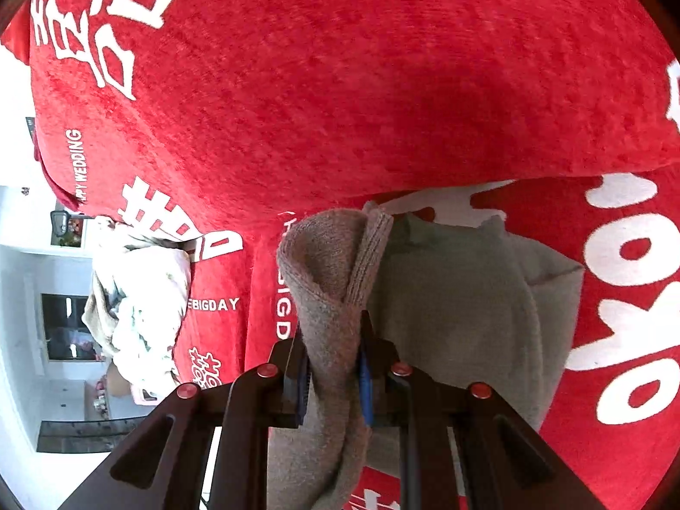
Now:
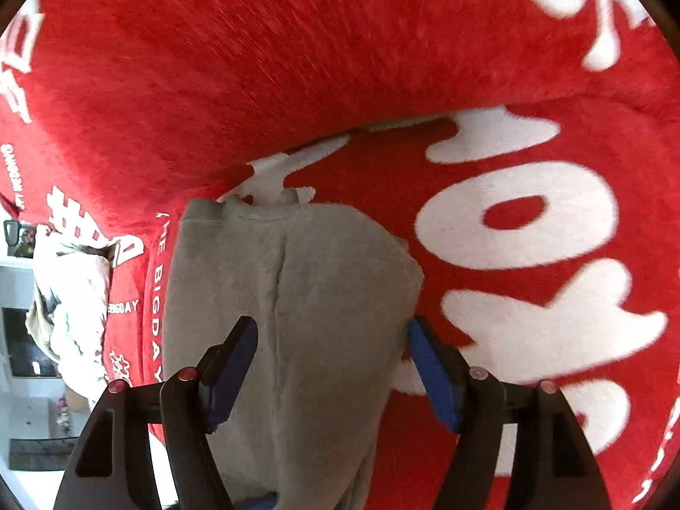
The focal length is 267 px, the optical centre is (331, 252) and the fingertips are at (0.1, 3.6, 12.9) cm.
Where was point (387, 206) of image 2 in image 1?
[562, 236]
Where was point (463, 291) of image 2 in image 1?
[609, 299]
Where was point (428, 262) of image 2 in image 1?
[591, 279]
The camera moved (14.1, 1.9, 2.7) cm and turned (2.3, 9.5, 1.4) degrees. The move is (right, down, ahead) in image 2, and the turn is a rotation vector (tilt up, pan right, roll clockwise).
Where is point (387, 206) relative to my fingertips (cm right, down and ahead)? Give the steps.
In image 1: (562, 236)
Lens distortion: too large to triangulate
Estimated depth ≈ 17.6 cm
Right of the camera = (x − centre x) × depth ÷ focal length = (387 − 331) × 17.6 ÷ 267 = 3.7 cm
Down from the camera = (y − centre y) × depth ÷ focal length = (206 − 252) × 17.6 ÷ 267 = -3.0 cm
From the fingertips = (right, down, depth) − fingertips = (3.7, -3.0, 17.6) − (0.1, 3.6, 12.9) = (3.6, -6.6, 4.7) cm
Between the fingers? no
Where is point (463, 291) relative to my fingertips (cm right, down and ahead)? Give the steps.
In image 1: (609, 299)
Lens distortion: too large to triangulate
Estimated depth ≈ 13.8 cm
Right of the camera ≈ 7.5 cm
Down from the camera ≈ 2.2 cm
From the fingertips = (right, down, depth) − fingertips = (7.5, 2.2, 13.8) − (0.1, 3.6, 12.9) = (7.4, -1.4, 0.9) cm
Between the fingers? no
